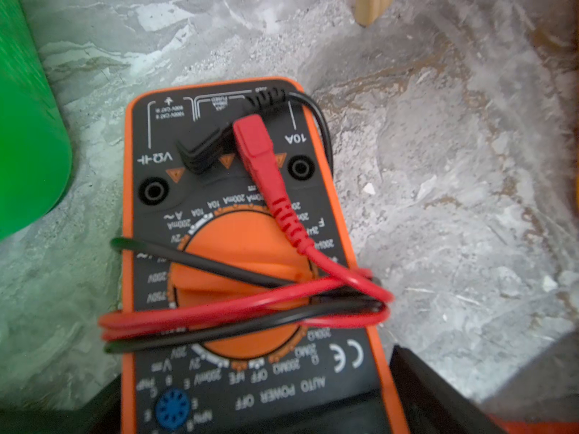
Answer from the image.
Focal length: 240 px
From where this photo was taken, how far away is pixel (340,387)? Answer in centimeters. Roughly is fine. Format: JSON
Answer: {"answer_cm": 6}
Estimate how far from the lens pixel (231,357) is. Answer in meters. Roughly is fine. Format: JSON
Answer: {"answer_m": 0.06}
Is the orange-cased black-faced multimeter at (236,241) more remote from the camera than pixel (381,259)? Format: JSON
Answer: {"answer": false}
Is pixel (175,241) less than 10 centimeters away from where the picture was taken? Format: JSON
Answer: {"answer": true}
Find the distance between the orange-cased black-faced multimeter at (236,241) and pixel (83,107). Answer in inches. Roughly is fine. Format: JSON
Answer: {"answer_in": 5}
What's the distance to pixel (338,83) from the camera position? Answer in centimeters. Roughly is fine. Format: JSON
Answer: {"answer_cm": 13}
